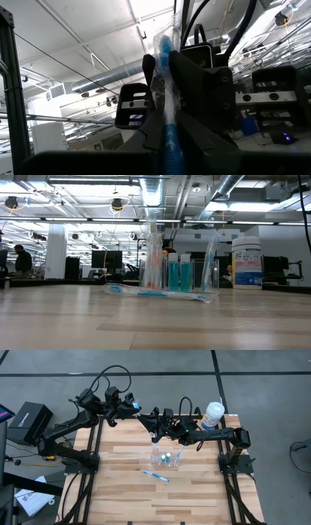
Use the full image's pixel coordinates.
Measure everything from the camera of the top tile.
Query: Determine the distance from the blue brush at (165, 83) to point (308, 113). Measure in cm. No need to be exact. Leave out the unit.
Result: 12
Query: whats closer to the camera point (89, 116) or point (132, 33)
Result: point (132, 33)
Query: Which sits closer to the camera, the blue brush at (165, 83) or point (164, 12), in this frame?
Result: blue brush at (165, 83)
